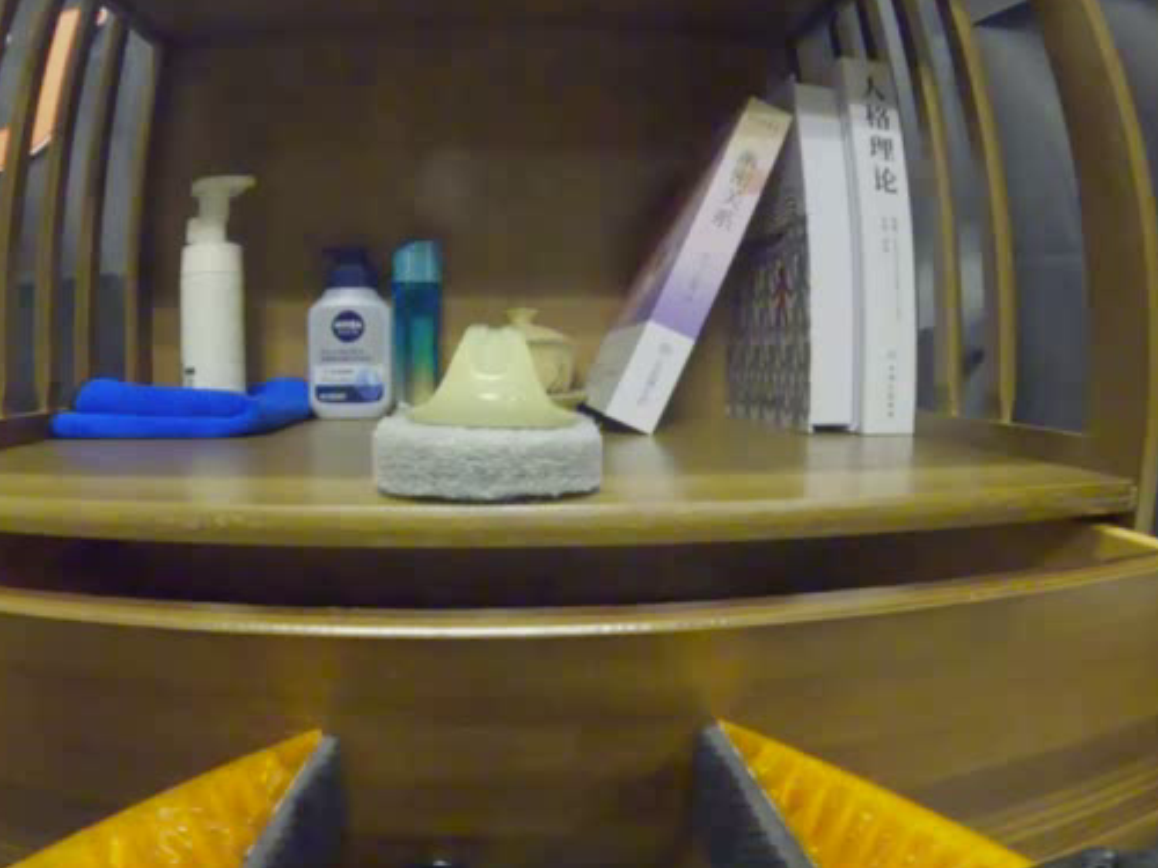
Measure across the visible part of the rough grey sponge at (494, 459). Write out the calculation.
True span ≈ 7.1 cm
Edge pixels: (373, 456), (600, 462)
Span in pixels = √((600 − 373)² + (462 − 456)²) = 227 px
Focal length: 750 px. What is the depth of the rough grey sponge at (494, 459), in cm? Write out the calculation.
Depth = focal length × true span / span in pixels = 750 × 7.1 / 227 = 23.5 cm
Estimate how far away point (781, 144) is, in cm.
39.2
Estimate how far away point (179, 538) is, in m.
0.216
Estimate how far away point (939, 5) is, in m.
0.299
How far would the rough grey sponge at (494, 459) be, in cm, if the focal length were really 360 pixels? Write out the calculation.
Depth = focal length × true span / span in pixels = 360 × 7.1 / 227 = 11.3 cm
